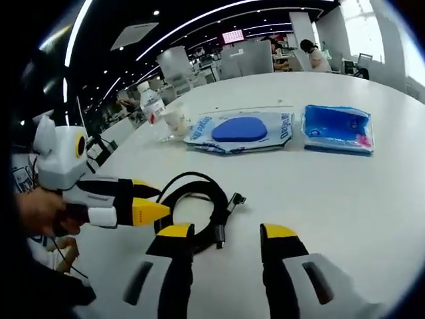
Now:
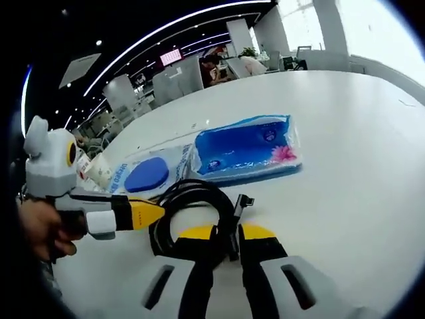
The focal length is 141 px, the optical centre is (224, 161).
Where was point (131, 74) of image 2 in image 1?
[188, 46]
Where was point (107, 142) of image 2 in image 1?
hidden
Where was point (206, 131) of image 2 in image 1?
[313, 106]
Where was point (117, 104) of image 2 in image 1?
[171, 72]
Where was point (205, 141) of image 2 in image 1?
[312, 114]
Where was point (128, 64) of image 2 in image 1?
[186, 36]
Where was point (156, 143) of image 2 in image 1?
[239, 108]
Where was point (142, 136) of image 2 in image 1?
[216, 100]
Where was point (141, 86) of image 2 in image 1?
[198, 59]
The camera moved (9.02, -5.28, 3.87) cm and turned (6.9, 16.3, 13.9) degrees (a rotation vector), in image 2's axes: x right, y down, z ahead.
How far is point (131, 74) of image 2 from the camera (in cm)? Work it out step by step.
In image 1: (188, 46)
Lens distortion: too large to triangulate
Estimated depth ≈ 385.8 cm
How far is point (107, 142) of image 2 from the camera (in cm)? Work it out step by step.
In image 1: hidden, so can't triangulate
Estimated depth ≈ 282.1 cm
